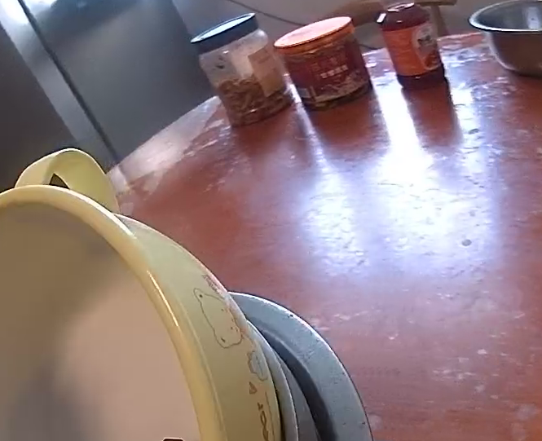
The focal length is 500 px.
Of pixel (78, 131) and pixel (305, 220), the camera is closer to pixel (305, 220).
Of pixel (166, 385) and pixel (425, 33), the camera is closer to pixel (166, 385).
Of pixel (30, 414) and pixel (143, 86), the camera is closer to pixel (30, 414).
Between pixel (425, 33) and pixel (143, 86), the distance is 90.4 centimeters.
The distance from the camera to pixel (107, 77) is 114.8 centimeters.
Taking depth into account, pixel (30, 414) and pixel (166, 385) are 5.2 centimeters apart.
